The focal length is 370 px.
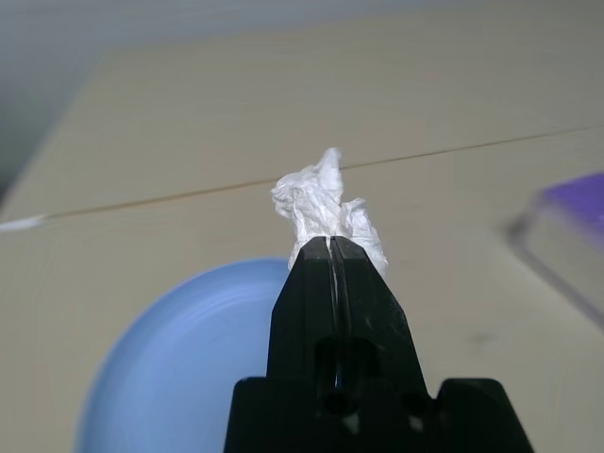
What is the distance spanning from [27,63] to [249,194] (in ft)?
3.59

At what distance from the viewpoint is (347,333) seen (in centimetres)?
8.4

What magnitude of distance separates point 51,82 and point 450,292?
1291 mm

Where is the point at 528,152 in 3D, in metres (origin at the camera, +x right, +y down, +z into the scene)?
(0.248, -0.084, 0.408)

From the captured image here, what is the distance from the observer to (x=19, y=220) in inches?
15.50

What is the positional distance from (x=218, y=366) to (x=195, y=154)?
11.71 inches

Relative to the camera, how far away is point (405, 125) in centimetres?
47.2

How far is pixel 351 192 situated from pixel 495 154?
173mm

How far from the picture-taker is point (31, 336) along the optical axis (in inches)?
11.14

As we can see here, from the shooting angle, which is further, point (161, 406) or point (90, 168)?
point (90, 168)

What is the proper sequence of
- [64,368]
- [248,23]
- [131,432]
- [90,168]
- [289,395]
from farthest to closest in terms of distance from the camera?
[248,23] > [90,168] > [64,368] > [131,432] > [289,395]

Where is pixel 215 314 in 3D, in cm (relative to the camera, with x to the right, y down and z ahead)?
(-6.5, 6.4, 27.1)

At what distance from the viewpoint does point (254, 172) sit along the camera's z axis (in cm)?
42.4

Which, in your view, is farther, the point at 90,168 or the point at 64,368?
the point at 90,168

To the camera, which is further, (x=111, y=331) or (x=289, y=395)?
(x=111, y=331)

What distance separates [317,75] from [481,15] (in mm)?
426

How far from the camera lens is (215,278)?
278mm

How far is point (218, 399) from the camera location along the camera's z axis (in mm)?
229

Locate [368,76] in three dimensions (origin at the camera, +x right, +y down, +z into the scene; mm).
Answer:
(103, -242, 591)

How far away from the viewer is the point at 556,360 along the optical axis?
23.9cm

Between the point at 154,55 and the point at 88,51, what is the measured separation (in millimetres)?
404

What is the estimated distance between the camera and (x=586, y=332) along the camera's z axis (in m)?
0.25

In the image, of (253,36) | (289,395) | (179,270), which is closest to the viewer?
(289,395)
